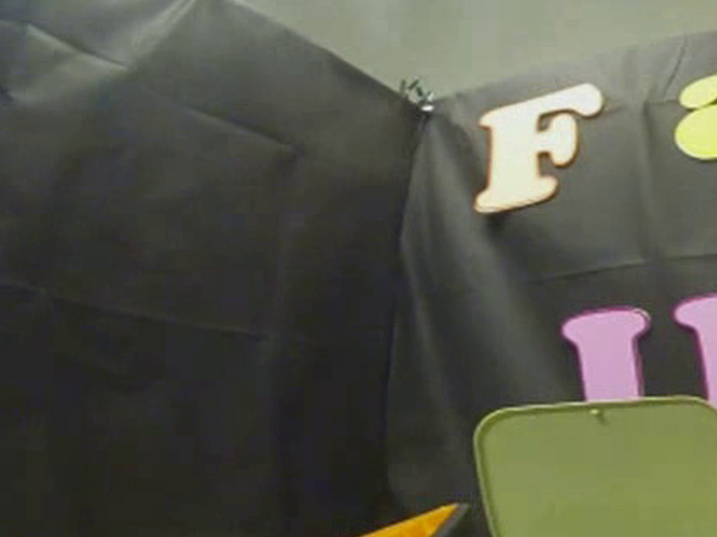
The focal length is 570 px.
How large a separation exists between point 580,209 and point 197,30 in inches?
32.31

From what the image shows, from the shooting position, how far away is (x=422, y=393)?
99.8cm

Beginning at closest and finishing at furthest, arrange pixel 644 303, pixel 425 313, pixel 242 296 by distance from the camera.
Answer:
1. pixel 644 303
2. pixel 242 296
3. pixel 425 313

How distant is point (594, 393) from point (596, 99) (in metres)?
0.669

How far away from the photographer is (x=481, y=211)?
1062 mm

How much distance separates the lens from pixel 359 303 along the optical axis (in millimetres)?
1050

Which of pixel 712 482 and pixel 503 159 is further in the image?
pixel 503 159

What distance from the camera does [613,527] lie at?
330mm

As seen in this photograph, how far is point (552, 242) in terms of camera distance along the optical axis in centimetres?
90.6

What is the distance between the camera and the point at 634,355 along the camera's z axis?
2.362ft

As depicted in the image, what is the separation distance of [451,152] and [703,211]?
625 millimetres

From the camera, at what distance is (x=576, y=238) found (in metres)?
0.869

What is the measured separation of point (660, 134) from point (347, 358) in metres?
0.727

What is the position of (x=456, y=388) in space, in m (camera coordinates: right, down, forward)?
(0.172, 0.249, 0.975)

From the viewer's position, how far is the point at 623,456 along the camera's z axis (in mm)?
337

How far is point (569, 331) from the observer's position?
81.7 cm

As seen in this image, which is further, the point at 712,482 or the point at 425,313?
the point at 425,313

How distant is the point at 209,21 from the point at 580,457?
1.026m

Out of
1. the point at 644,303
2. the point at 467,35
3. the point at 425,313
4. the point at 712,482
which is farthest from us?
the point at 467,35

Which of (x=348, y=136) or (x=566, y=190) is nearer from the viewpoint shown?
(x=566, y=190)

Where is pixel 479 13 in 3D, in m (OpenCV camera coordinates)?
(0.309, -0.945, 1.596)

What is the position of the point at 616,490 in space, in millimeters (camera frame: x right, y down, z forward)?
(173, 187, 334)

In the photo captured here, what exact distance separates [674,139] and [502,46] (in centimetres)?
98.1
